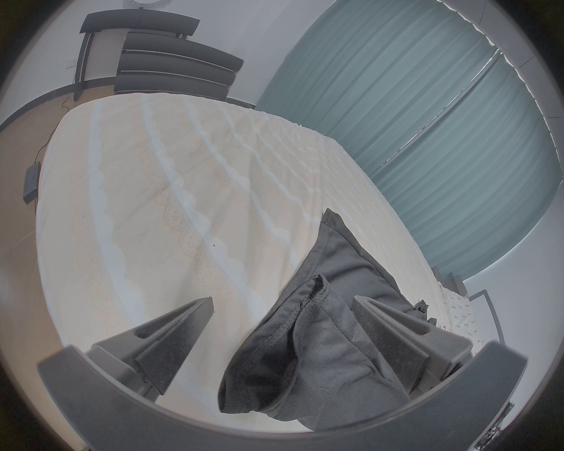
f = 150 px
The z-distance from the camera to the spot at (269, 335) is 10 cm.
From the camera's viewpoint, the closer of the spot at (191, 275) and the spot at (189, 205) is the spot at (191, 275).
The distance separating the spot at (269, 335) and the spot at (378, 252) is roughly 34 cm.
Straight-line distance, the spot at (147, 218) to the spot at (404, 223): 181 cm.
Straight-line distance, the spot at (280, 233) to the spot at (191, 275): 11 cm.
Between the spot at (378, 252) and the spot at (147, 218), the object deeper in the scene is the spot at (378, 252).
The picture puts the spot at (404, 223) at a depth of 129 cm.
